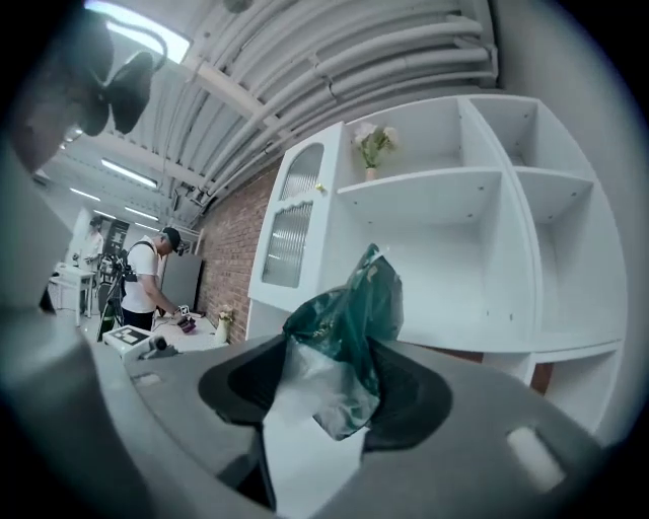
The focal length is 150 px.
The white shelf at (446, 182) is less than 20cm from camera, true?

No

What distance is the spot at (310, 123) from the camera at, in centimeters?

Around 103.9cm

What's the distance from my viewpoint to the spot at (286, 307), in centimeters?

Around 38.8cm

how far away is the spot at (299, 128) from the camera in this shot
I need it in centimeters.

Around 109.6cm

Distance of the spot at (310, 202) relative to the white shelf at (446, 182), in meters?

Around 0.369m

